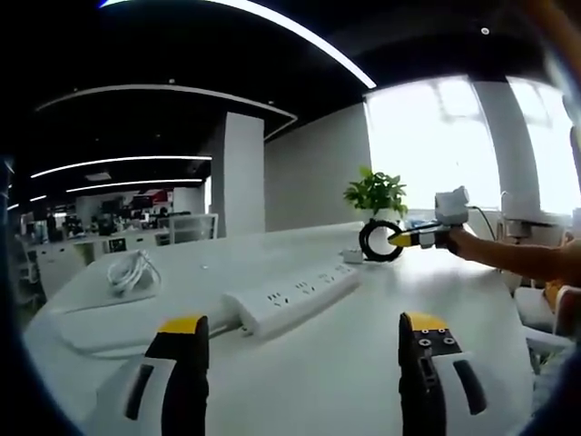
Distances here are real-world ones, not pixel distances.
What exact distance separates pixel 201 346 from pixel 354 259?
0.39m

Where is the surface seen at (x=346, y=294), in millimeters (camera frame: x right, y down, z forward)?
(69, 98, 263)

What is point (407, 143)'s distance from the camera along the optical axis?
6.367ft

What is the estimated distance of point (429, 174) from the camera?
1.79 m

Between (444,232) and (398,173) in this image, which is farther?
(398,173)

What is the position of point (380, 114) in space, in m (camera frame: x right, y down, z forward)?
(1.113, -1.541, 2.119)

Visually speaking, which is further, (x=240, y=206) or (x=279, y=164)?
(x=279, y=164)

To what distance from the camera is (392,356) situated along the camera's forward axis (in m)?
0.12

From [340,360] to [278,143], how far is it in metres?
3.70

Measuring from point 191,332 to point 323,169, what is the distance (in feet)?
9.39

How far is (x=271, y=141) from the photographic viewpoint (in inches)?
138.61

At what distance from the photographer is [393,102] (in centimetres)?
194.3

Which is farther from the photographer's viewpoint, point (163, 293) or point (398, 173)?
point (398, 173)

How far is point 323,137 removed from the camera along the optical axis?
8.879ft

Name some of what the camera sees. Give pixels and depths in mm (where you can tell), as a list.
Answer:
- potted plant (377, 195): 922 mm
- black coiled cable (379, 240)
- white power strip (292, 296): 216 mm
- white desk (344, 381): 106 mm

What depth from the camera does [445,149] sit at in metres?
1.59

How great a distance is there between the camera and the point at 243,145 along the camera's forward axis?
2.50m

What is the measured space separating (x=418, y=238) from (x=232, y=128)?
9.073 feet
